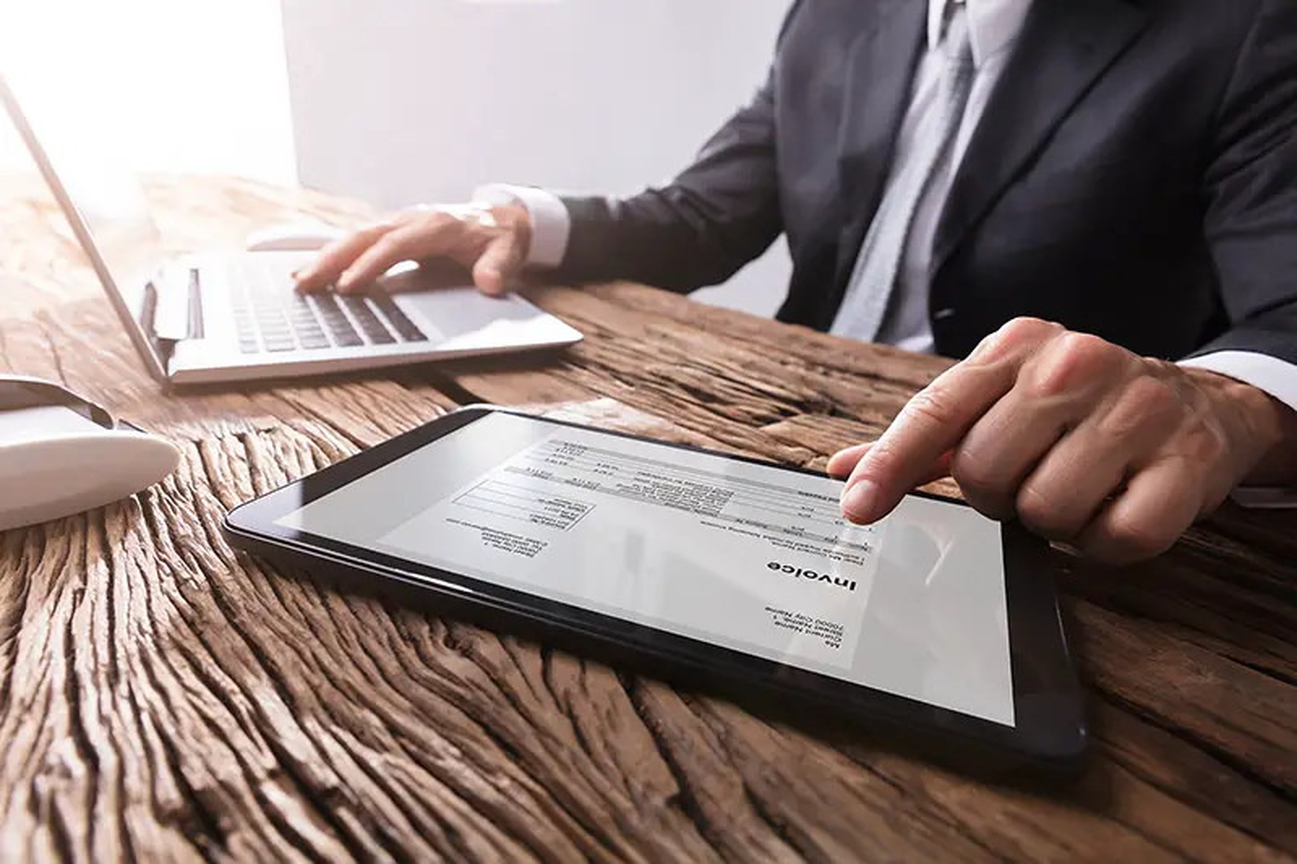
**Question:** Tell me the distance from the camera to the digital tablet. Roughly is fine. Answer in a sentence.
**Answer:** The picture puts the digital tablet at a depth of 36 cm.

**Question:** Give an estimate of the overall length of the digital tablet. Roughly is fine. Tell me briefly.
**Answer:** At its longest, the digital tablet measures roughly 27 cm.

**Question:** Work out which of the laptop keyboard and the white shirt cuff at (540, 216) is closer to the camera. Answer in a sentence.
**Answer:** Comparing how far the laptop keyboard and the white shirt cuff at (540, 216) are from the camera, the nearer is the laptop keyboard.

